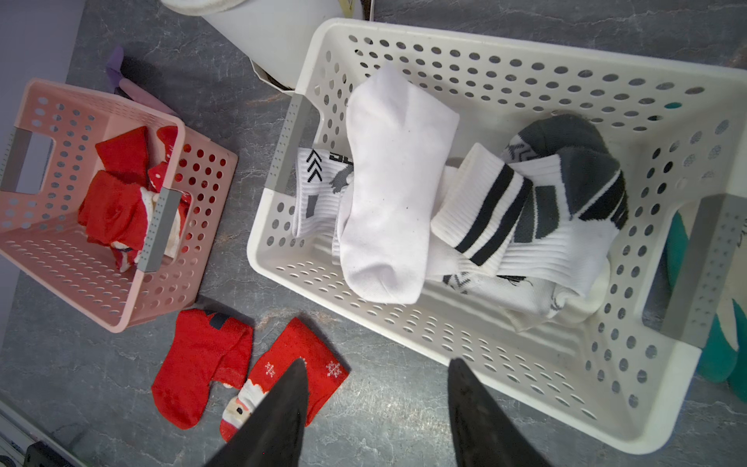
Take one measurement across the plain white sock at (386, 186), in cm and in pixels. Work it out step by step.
Actual size: about 16.2 cm
Edges: (363, 298), (409, 83)
Size in pixels = sqrt((409 - 363)^2 + (298 - 83)^2) = 220 px
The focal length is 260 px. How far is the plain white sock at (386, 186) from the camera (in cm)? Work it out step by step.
Depth = focal length * actual size / size in pixels = 260 * 16.2 / 220 = 19.1 cm
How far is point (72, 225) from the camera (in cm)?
39.6
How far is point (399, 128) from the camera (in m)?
0.206
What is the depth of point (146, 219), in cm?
32.3
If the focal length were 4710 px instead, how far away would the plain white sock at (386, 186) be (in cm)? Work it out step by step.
Depth = focal length * actual size / size in pixels = 4710 * 16.2 / 220 = 346.8 cm
